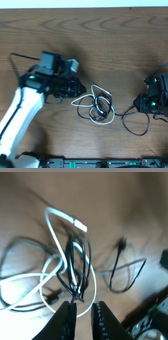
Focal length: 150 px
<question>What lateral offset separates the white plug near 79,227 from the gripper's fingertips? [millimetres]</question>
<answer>left: 7 mm</answer>
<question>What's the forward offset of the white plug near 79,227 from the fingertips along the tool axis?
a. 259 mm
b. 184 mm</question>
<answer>b. 184 mm</answer>
